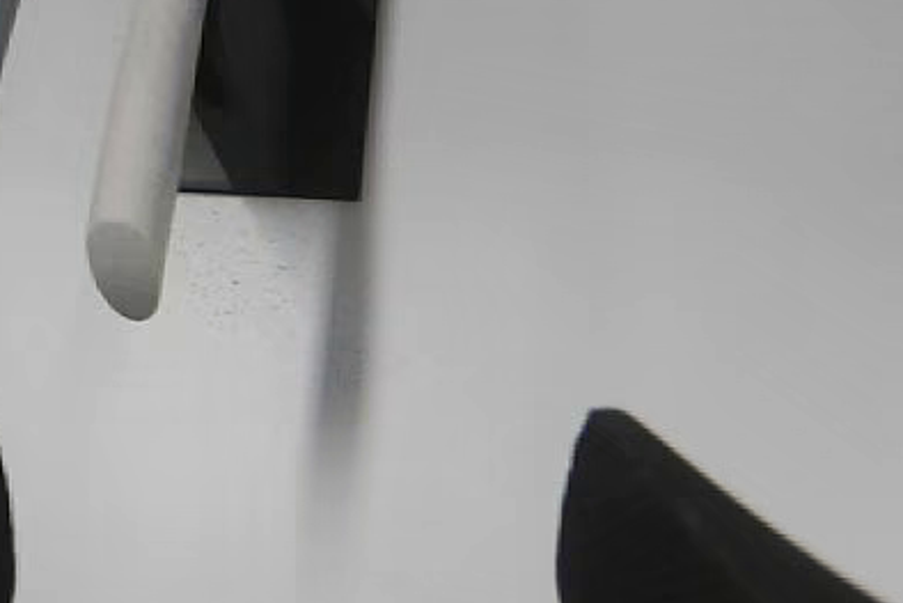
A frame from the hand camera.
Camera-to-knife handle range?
11.5 inches from the camera.
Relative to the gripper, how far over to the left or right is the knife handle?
1.3 inches to the left, approximately.
